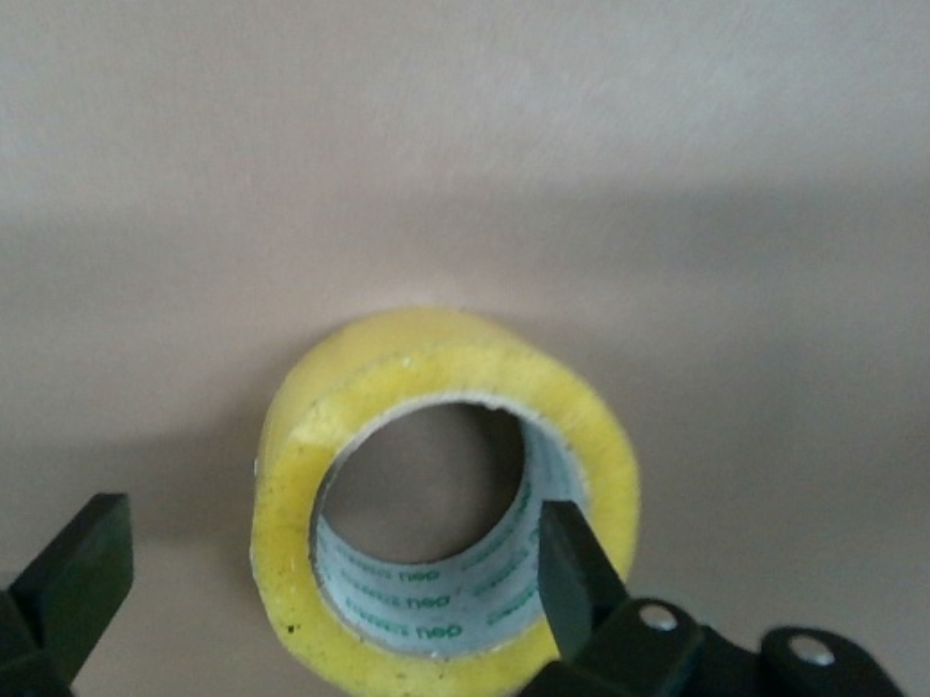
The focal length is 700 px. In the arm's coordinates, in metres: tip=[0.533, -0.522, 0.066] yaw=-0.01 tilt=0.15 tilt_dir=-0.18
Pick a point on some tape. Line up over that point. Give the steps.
Tape: pixel (452, 626)
Where the gripper would land: (332, 513)
Gap right in the image ≈ 0.034 m
Gap up in the image ≈ -0.046 m
Image right, in the arm's axes = (cos(yaw), sin(yaw)) = (cos(-0.01), sin(-0.01)) = (1.000, -0.010)
Image up, in the arm's axes = (-sin(yaw), cos(yaw)) = (0.010, 1.000)
Move = gap right × image right + gap up × image up = 0.034 × (1.000, -0.010) + (-0.046) × (0.010, 1.000) = (0.034, -0.046) m
New position = tip + move = (0.533, -0.522) + (0.034, -0.046) = (0.567, -0.568) m
Length of the move = √(0.034² + (-0.046)²) = 0.057 m
Lined up to begin with (within 0.02 m)? 0.057 ≥ 0.02, so no
